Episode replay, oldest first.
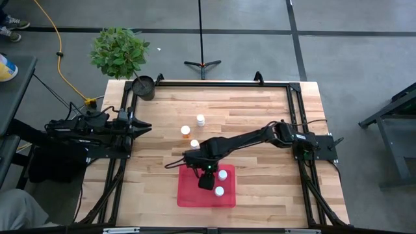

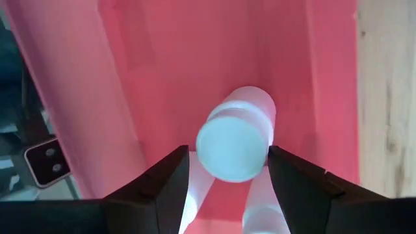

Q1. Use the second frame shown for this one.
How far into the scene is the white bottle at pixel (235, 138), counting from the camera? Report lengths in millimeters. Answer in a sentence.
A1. From the lens, the white bottle at pixel (235, 138) is about 102mm away.

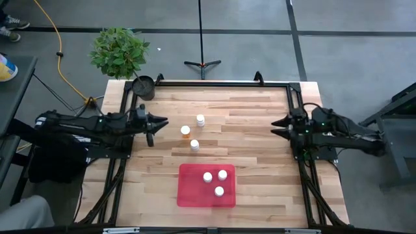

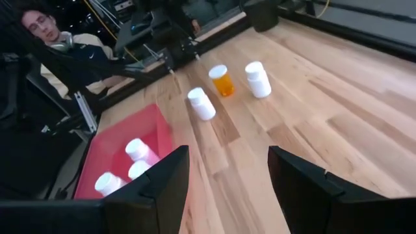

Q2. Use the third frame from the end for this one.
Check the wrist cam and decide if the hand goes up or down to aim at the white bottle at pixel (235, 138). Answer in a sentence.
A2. In the camera picture, the vertical way to aim at the white bottle at pixel (235, 138) is up.

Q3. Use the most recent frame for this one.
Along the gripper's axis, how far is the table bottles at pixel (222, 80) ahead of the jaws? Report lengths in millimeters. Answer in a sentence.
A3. The remaining forward travel before the fingers are even with the table bottles at pixel (222, 80) is 392mm.

